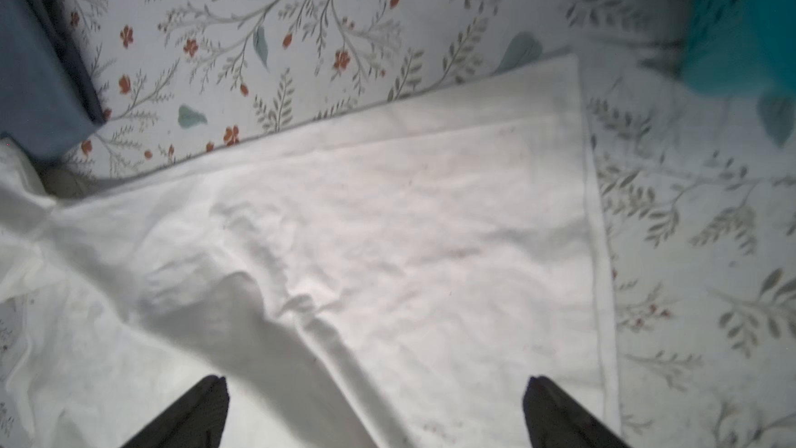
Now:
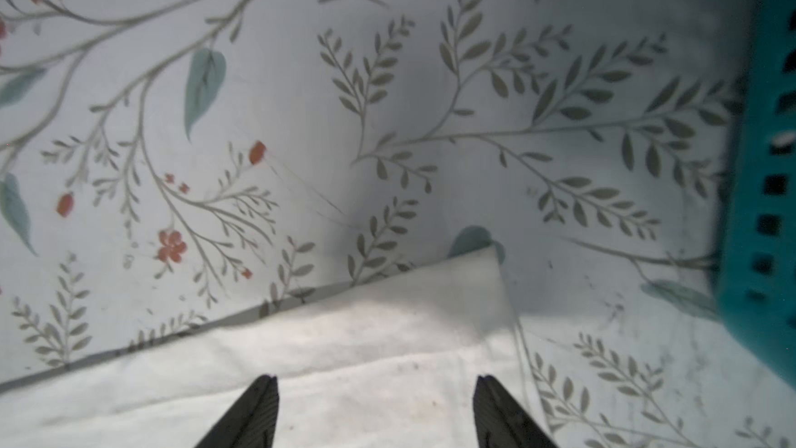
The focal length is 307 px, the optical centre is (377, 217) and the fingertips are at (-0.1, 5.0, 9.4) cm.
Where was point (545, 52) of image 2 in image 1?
out of view
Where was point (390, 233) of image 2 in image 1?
[470, 41]
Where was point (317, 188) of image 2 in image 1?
[427, 18]
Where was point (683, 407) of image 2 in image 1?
[664, 146]
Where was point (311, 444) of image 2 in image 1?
[436, 178]
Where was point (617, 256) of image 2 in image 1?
[619, 44]
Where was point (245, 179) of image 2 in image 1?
[386, 17]
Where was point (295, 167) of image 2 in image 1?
[415, 7]
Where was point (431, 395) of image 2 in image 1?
[520, 149]
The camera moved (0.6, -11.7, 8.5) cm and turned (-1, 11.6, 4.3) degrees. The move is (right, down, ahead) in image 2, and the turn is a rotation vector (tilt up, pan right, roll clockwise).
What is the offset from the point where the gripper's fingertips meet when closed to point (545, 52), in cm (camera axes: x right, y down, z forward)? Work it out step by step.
Match in image 1: out of view, so can't triangulate
Depth ≈ 10.6 cm
Right of the camera ≈ 5.8 cm
Down from the camera ≈ -5.3 cm
Offset = (right, down, depth) - fingertips = (5.8, -5.3, 10.6) - (-0.1, 5.0, 9.4) = (5.9, -10.3, 1.2) cm
Is that point where the fingertips would close? no
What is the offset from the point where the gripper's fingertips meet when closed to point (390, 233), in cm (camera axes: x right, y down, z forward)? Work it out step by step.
Match in image 1: (470, 41)
Lens distortion: small, but non-square pixels can throw off triangulation
Depth ≈ 11.6 cm
Right of the camera = (x - centre x) * depth / focal length = (390 - 377) * 11.6 / 307 = 0.5 cm
Down from the camera = (y - centre y) * depth / focal length = (233 - 217) * 11.6 / 307 = 0.6 cm
Offset = (right, down, depth) - fingertips = (0.5, 0.6, 11.6) - (-0.1, 5.0, 9.4) = (0.6, -4.4, 2.2) cm
Is that point where the fingertips would close? no
